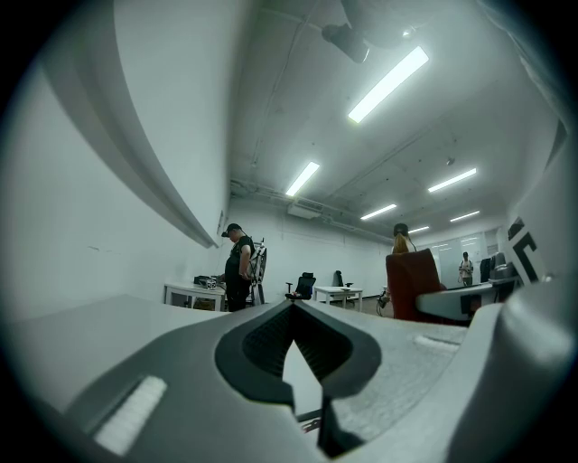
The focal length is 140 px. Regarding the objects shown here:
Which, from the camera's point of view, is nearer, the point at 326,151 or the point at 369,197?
the point at 326,151

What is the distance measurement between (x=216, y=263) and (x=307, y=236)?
281.8cm

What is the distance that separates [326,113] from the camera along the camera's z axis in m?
1.698

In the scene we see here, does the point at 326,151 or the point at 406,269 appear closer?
the point at 406,269

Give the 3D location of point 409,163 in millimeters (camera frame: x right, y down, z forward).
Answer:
(2875, -1642, 2459)

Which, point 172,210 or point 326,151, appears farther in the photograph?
point 326,151

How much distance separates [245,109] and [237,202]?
99.36 inches

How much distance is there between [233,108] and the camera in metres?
1.496

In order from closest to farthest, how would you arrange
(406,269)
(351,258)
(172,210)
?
(406,269)
(172,210)
(351,258)

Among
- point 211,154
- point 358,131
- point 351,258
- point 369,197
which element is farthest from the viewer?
point 351,258

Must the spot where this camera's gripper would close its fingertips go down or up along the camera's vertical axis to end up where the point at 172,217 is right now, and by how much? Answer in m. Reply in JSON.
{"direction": "up", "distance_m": 0.181}

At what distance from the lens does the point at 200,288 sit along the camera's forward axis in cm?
114.0

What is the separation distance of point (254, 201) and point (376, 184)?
11.937ft

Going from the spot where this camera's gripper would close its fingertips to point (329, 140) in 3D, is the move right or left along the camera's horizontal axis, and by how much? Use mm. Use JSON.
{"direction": "right", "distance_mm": 710}

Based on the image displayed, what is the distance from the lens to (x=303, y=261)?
4111 millimetres

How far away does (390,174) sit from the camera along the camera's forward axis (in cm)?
297.9

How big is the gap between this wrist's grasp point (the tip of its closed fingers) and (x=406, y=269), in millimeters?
161

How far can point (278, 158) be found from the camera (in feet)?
8.893

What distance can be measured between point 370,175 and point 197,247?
4.176 meters

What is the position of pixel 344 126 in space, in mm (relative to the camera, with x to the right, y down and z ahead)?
(911, -1766, 1867)

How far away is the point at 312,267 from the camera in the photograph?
13.757 feet

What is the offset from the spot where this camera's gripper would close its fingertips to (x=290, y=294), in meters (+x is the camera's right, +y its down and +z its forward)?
(-0.005, 1.428, 2.917)

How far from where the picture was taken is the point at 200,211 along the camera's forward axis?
1391 millimetres

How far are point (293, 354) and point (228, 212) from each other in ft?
12.417

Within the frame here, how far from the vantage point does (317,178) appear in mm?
3286

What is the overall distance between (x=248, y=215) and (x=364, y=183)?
343.3cm

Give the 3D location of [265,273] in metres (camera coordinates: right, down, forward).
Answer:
(-0.659, 1.151, 3.580)
